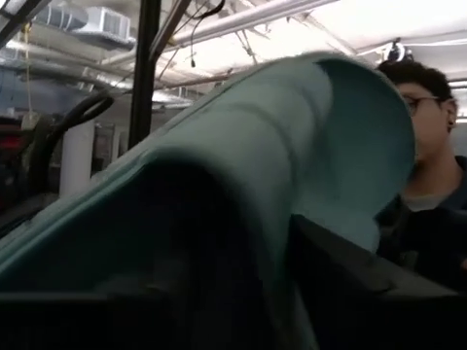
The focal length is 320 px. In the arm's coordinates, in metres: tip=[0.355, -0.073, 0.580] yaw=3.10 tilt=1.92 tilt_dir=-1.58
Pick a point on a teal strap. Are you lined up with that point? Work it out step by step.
Teal strap: pixel (295, 166)
Spot straight below the gripper: (247, 232)
Error right in the picture ≈ 0.012 m
Error up in the picture ≈ -0.011 m, after correcting for the viewing angle (in raw pixels, the point is above the landing spot)
Picture right, in the arm's axes = (cos(yaw), sin(yaw)) = (cos(3.10), sin(3.10)) = (-0.999, 0.042)
Picture up, in the arm's axes = (-sin(yaw), cos(yaw)) = (-0.042, -0.999)
Move = error right × picture right + error up × picture up = 0.012 × (-0.999, 0.042) + (-0.011) × (-0.042, -0.999) = (-0.012, 0.011) m
New position = tip + move = (0.355, -0.073) + (-0.012, 0.011) = (0.343, -0.062) m
Distance to move = √((-0.012)² + 0.011²) = 0.016 m
Lined up (within 0.02 m)? 0.016 < 0.02, so yes
